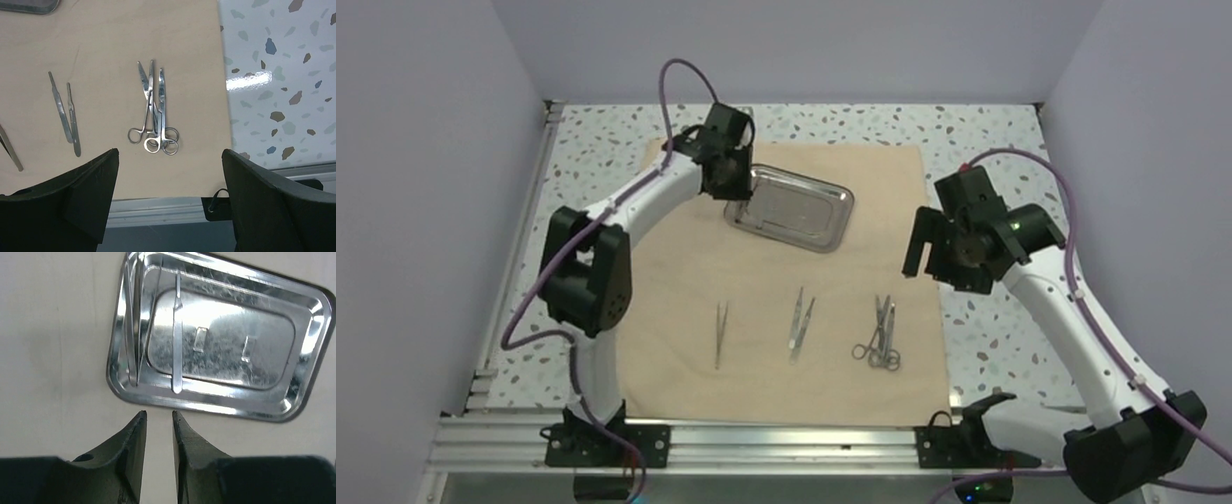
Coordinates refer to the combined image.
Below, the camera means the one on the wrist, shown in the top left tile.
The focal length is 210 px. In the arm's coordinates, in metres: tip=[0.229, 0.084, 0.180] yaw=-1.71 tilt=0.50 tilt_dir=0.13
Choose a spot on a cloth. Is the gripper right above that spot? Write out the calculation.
Cloth: at (105, 47)
Spot straight below the gripper: (187, 97)
Offset right in the image ≈ -0.119 m
Offset up in the image ≈ 0.068 m
Image right, in the arm's axes = (cos(yaw), sin(yaw)) = (cos(-1.71), sin(-1.71)) = (-0.139, -0.990)
Image up, in the arm's axes = (-sin(yaw), cos(yaw)) = (0.990, -0.139)
Move = offset right * image right + offset up * image up = -0.119 * (-0.139, -0.990) + 0.068 * (0.990, -0.139) = (0.084, 0.108) m
Target = tip + move = (0.229, 0.084) + (0.084, 0.108) = (0.313, 0.192) m
Distance to move = sqrt(0.084^2 + 0.108^2) = 0.137 m
Lined up (within 0.02 m)? 0.137 >= 0.02, so no
